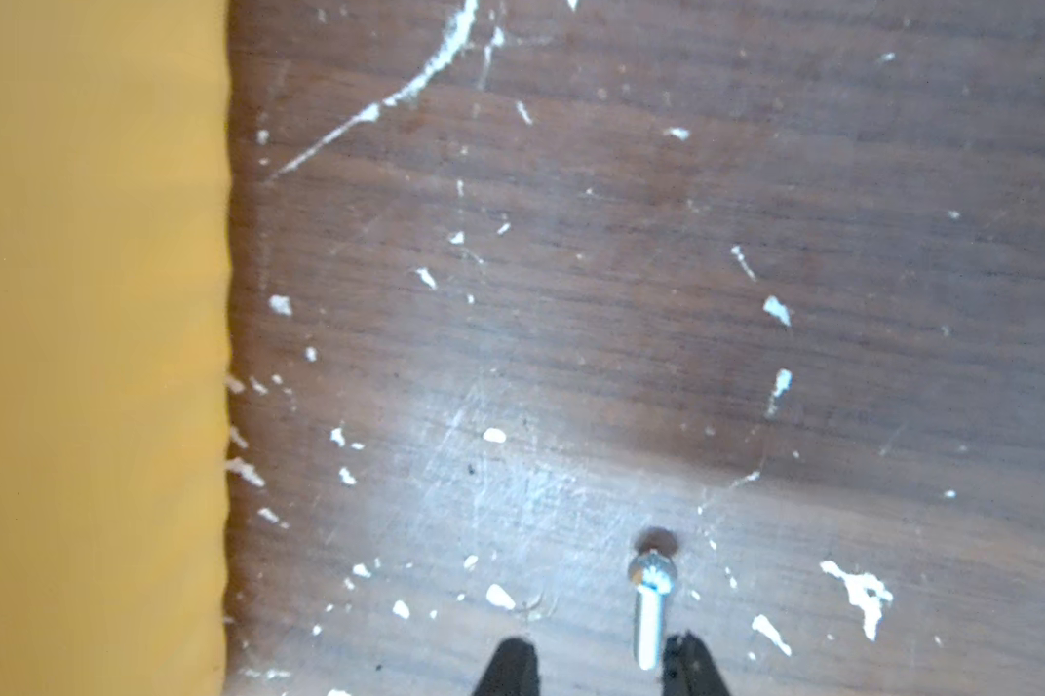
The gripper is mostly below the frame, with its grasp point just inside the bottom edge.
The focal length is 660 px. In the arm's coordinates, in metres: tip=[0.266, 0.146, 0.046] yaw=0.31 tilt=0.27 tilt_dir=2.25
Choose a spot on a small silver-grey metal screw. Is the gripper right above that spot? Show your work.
Small silver-grey metal screw: at (650, 574)
Going straight down, the gripper lands at: (611, 535)
Error right in the picture ≈ 0.008 m
Error up in the picture ≈ -0.006 m
Picture right, in the arm's axes = (cos(yaw), sin(yaw)) = (cos(0.31), sin(0.31)) = (0.952, 0.305)
Picture up, in the arm's axes = (-sin(yaw), cos(yaw)) = (-0.305, 0.952)
Move = error right × picture right + error up × picture up = 0.008 × (0.952, 0.305) + (-0.006) × (-0.305, 0.952) = (0.009, -0.003) m
New position = tip + move = (0.266, 0.146) + (0.009, -0.003) = (0.275, 0.143) m
Distance to move = √(0.009² + (-0.003)²) = 0.009 m
Lined up (within 0.02 m)? 0.009 < 0.02, so yes
